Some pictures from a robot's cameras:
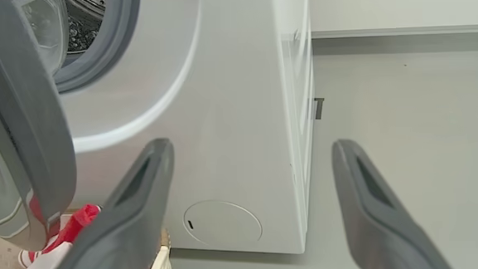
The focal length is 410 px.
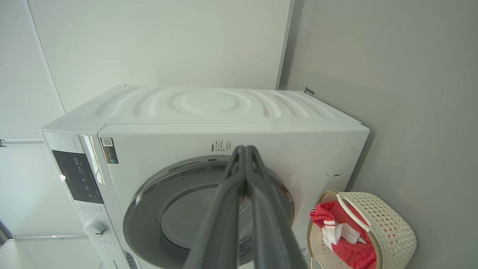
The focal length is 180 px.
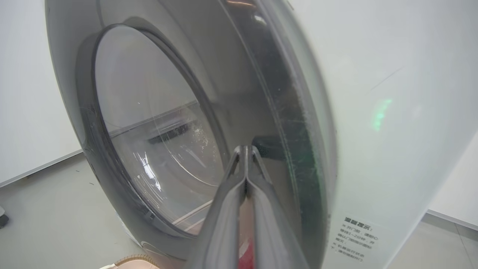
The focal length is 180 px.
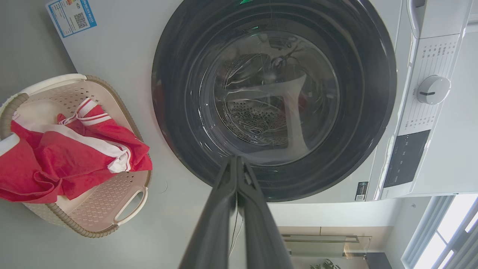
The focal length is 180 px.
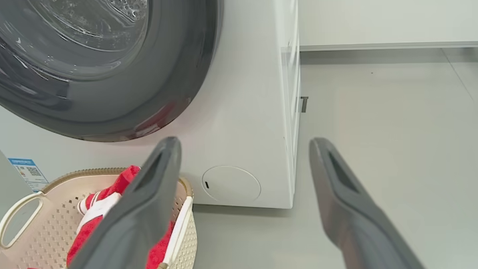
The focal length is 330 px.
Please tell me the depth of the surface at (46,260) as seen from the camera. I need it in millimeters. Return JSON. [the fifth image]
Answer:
{"estimate_mm": 542}
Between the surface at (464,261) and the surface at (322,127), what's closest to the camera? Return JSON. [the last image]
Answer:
{"estimate": "surface at (464,261)"}
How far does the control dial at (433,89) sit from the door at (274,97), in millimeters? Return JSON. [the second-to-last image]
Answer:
{"estimate_mm": 288}
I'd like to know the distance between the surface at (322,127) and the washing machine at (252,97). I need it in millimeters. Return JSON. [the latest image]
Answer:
{"estimate_mm": 433}
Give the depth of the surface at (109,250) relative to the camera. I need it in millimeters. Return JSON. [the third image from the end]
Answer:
{"estimate_mm": 555}
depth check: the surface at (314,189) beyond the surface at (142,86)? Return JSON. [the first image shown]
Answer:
{"estimate": true}
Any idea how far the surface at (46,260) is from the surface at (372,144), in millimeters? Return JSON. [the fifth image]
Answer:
{"estimate_mm": 713}
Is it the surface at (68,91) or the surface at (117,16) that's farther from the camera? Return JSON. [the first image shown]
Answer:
{"estimate": "surface at (68,91)"}
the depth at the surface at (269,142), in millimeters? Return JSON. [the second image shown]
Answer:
{"estimate_mm": 447}
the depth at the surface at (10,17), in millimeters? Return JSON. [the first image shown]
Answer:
{"estimate_mm": 188}
